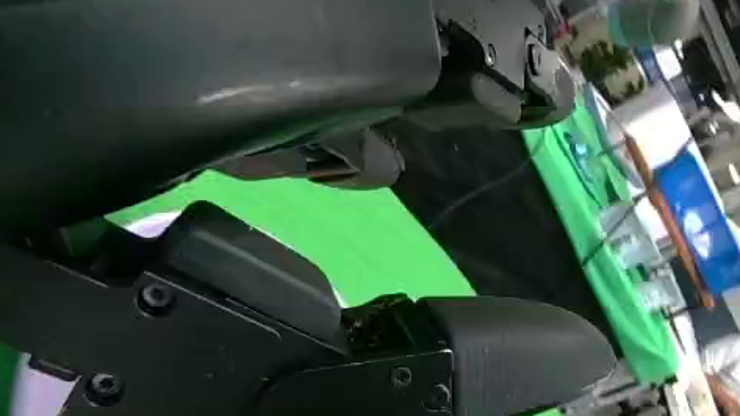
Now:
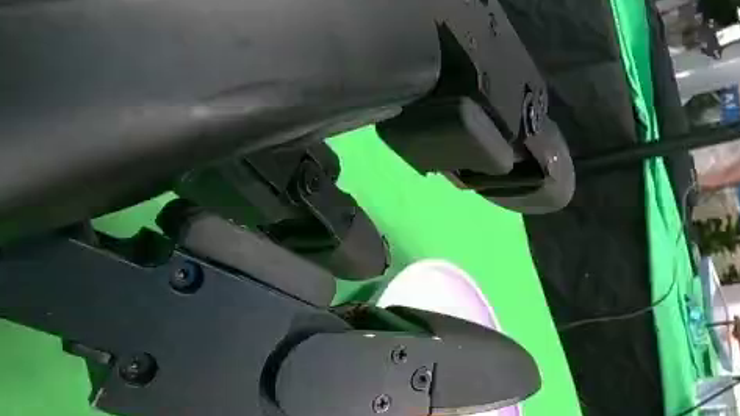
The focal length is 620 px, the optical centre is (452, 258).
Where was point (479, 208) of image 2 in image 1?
hidden
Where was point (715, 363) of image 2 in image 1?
[623, 186]
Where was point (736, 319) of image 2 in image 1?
[627, 138]
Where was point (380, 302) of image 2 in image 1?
hidden
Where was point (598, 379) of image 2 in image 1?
[504, 246]
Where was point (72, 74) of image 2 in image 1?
on the gripper
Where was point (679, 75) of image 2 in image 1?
out of view
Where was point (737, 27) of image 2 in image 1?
out of view
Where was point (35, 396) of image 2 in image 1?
out of view
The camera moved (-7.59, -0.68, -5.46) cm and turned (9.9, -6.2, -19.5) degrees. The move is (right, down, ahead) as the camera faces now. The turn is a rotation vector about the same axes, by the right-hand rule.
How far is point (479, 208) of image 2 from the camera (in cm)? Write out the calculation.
In image 1: hidden, so can't triangulate
Estimated depth ≈ 46.3 cm
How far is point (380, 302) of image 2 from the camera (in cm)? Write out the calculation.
In image 1: hidden, so can't triangulate
Estimated depth ≈ 26.0 cm
